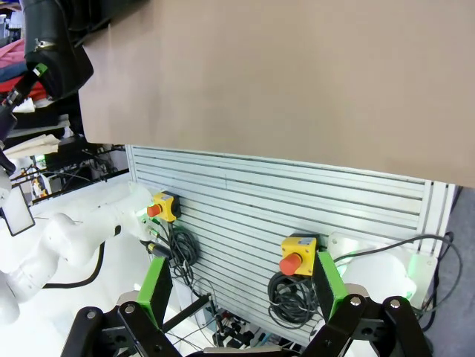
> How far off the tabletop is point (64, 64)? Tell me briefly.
It's 21.7 centimeters up.
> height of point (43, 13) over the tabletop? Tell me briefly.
Its height is 25.4 centimeters.
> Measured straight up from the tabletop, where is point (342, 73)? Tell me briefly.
Its height is 0.0 centimeters.
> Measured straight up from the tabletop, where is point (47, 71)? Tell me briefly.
It's 24.5 centimeters up.
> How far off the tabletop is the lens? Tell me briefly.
It's 36.3 centimeters up.
